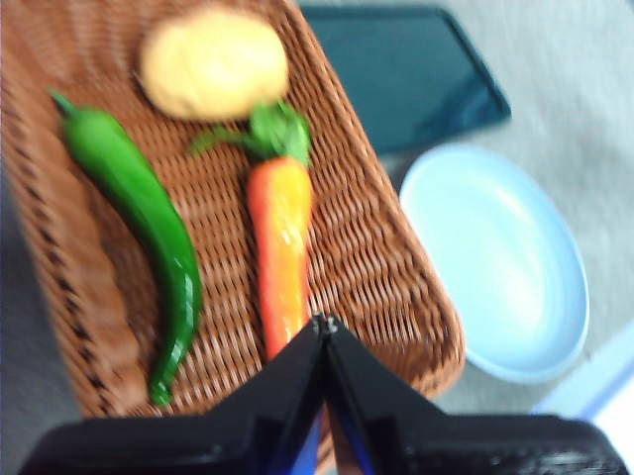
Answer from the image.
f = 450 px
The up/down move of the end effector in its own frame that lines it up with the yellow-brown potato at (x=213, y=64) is 0.07 metres up.
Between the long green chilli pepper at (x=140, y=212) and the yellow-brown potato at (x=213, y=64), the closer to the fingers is the long green chilli pepper.
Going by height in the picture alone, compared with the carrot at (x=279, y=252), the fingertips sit lower.
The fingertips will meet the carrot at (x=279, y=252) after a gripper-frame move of 0.03 metres left, 0.03 metres down and 0.14 metres forward.
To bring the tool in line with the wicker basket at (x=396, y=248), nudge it right.
